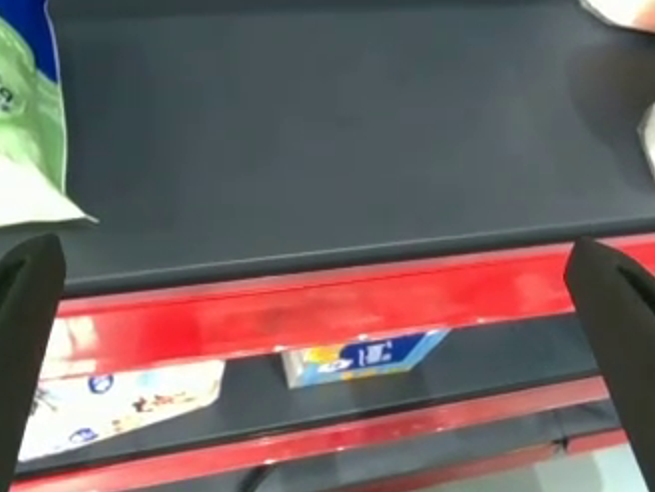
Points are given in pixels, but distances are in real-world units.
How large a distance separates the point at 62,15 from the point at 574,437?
1088 mm

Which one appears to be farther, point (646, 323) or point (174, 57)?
point (174, 57)

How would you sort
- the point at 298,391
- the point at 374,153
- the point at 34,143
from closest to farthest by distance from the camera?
the point at 34,143
the point at 374,153
the point at 298,391

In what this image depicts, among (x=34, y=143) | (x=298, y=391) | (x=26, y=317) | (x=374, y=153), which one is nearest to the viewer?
(x=26, y=317)

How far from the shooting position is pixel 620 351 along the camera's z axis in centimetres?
11.2

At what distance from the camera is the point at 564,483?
1.217 meters

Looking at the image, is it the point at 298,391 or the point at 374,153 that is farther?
the point at 298,391

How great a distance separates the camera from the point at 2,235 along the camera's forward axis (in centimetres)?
26.3

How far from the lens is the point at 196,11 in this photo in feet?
1.104

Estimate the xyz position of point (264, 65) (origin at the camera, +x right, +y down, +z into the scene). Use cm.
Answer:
(-3.2, -8.9, 32.9)

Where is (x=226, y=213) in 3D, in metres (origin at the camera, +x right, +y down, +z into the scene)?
(-0.045, -0.014, 0.287)

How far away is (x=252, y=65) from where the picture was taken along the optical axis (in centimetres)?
32.7

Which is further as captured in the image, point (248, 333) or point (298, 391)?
point (298, 391)

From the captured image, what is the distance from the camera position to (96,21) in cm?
32.2

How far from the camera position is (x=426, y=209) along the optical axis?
309 mm

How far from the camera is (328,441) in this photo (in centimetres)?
68.7

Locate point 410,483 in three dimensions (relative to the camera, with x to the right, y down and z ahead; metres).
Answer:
(0.139, 0.399, 1.095)

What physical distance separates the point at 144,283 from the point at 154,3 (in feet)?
0.507

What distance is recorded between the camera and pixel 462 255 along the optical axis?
0.308 m

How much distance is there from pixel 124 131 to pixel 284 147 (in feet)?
0.242

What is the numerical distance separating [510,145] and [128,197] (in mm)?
186

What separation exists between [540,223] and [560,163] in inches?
1.51

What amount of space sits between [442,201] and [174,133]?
128 millimetres
